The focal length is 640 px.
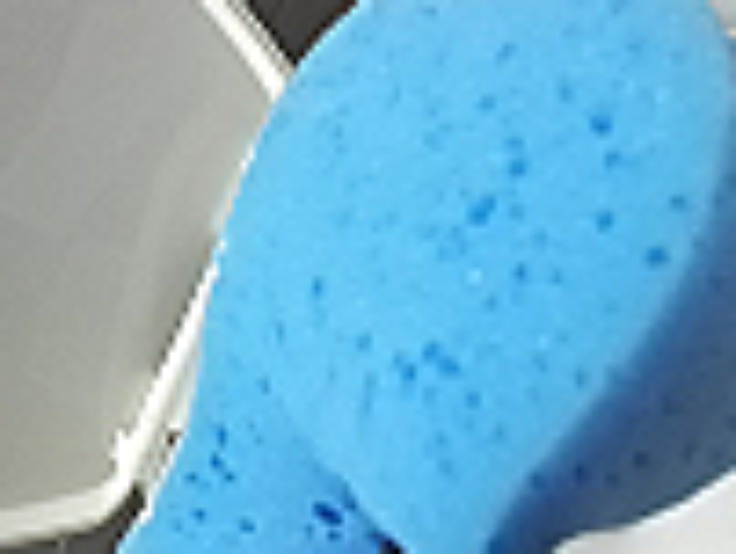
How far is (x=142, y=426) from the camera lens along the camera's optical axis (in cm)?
36.7

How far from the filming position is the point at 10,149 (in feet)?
1.002

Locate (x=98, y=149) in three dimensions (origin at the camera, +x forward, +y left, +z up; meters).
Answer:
(0.320, 0.139, 0.066)

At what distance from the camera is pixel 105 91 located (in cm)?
31.0

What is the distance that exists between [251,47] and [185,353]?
0.173 m

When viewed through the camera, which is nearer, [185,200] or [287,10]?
[185,200]

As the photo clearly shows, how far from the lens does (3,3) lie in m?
0.280

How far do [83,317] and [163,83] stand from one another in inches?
5.36

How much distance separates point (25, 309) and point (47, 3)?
0.157m

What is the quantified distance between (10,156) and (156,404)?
15.5 centimetres

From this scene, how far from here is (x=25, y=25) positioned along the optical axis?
0.286m

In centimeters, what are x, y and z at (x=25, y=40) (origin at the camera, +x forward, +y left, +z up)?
(28.9, 16.1, 11.2)

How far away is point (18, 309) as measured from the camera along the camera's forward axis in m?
0.331

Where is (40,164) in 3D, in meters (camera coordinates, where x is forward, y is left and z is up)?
(0.312, 0.166, 0.057)

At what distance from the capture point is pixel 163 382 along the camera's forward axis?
0.361 m

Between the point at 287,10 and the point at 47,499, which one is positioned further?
the point at 287,10

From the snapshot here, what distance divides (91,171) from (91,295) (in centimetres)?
7.0

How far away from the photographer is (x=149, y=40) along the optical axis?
1.003 ft

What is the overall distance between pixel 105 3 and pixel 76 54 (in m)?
0.028

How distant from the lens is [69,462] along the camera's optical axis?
0.373m
